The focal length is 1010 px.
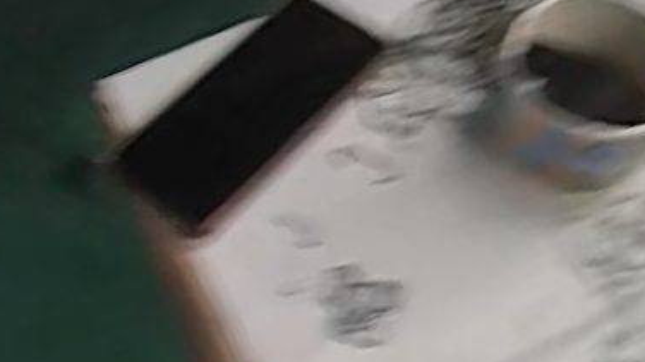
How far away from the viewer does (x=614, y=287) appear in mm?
527

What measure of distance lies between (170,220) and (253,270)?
5.4cm

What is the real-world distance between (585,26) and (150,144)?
0.794 feet

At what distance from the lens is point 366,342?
51.3 centimetres

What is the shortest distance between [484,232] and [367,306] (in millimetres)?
77

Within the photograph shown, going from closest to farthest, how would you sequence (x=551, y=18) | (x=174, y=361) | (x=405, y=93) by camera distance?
(x=551, y=18), (x=405, y=93), (x=174, y=361)

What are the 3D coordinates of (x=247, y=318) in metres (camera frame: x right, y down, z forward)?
(-0.038, 0.070, 0.520)

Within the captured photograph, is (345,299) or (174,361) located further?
(174,361)

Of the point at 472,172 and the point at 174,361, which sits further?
the point at 174,361

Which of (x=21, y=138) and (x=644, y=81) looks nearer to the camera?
(x=644, y=81)

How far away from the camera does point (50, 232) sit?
5.097 ft

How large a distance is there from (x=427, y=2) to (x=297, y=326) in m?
0.226

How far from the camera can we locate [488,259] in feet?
1.762

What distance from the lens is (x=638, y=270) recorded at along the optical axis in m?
0.532

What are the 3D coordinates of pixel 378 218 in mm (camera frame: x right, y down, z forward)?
(30, 20, 547)

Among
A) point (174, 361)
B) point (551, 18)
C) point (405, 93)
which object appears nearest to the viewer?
point (551, 18)

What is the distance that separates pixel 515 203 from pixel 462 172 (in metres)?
0.034

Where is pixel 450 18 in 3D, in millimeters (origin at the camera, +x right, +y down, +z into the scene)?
(79, -100, 615)

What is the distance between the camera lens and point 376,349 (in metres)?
0.510

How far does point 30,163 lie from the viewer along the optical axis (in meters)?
1.570

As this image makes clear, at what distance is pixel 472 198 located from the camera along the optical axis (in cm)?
55.4

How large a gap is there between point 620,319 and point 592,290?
0.066ft

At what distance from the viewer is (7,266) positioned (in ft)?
5.114
